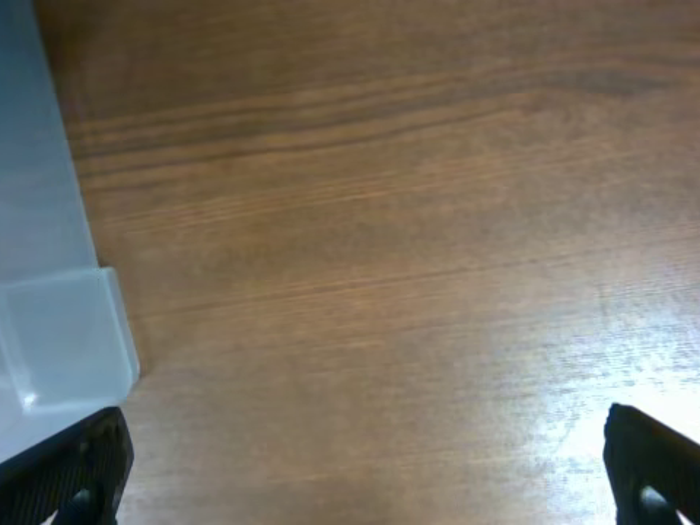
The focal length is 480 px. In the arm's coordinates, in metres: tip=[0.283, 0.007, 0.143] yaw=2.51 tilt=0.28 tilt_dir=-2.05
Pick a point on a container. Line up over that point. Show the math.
Container: pixel (15, 355)
Spot straight below the gripper: (370, 284)
Gap right in the picture ≈ -0.199 m
Gap up in the picture ≈ -0.044 m
Picture right, in the arm's axes = (cos(yaw), sin(yaw)) = (cos(2.51), sin(2.51)) = (-0.807, 0.590)
Picture up, in the arm's axes = (-sin(yaw), cos(yaw)) = (-0.590, -0.807)
Move = gap right × picture right + gap up × picture up = -0.199 × (-0.807, 0.590) + (-0.044) × (-0.590, -0.807) = (0.187, -0.082) m
Target = tip + move = (0.283, 0.007) + (0.187, -0.082) = (0.470, -0.075) m
Distance to move = √(0.187² + (-0.082)²) = 0.204 m
Lined up before the move (within 0.02 m)? 0.204 ≥ 0.02, so no
